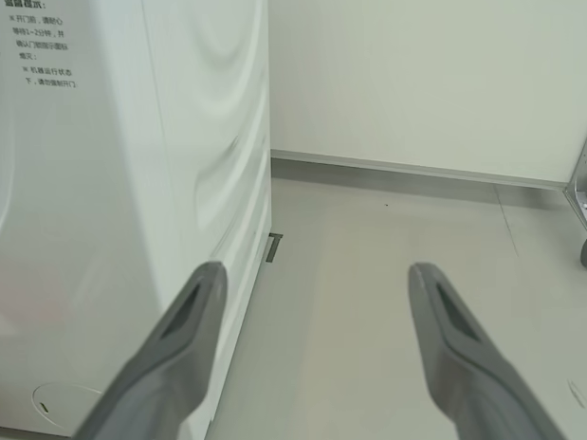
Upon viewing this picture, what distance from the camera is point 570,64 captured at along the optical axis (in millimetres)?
771

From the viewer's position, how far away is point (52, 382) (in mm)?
433

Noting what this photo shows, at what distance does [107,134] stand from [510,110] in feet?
2.443

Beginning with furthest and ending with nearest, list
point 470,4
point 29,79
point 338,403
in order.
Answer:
point 470,4 > point 338,403 > point 29,79

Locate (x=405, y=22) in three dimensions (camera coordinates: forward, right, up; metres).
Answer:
(0.784, 0.177, 0.318)

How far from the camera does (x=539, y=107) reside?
0.818 m

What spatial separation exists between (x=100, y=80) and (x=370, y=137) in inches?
27.00

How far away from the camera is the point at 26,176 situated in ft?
0.986

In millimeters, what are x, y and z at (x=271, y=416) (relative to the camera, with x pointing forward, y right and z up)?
(557, -31, -245)

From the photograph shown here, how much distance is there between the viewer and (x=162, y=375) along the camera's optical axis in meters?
0.075

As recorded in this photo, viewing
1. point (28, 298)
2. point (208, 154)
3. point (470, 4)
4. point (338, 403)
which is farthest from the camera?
point (470, 4)

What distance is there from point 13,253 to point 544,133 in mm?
839

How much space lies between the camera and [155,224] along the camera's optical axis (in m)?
0.331

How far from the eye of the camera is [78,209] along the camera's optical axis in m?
0.310

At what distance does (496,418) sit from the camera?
2.69 inches

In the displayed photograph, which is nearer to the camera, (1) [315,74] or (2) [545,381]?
(2) [545,381]

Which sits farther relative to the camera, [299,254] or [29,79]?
[299,254]

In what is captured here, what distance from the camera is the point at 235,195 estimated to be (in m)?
0.562

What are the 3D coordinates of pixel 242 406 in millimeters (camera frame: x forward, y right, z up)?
(569, -69, -236)

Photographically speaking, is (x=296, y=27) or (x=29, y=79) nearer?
(x=29, y=79)

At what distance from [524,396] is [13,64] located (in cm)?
29.3

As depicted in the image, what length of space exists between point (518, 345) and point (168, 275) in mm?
530

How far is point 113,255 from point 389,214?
0.704 meters
